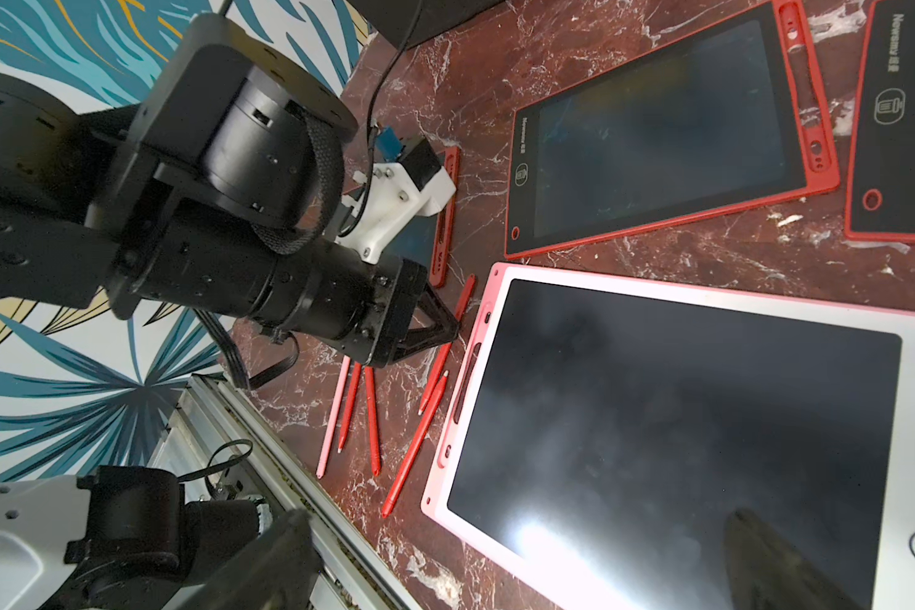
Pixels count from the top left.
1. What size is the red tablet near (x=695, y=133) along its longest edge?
At its longest, the red tablet near (x=695, y=133) measures roughly 22.4 centimetres.
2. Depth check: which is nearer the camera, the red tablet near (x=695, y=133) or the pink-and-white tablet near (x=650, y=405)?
Comparing the red tablet near (x=695, y=133) and the pink-and-white tablet near (x=650, y=405), the smaller distance from the camera belongs to the pink-and-white tablet.
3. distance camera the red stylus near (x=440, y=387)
Relative to the camera, the red stylus near (x=440, y=387) sits at a depth of 34.0 centimetres.
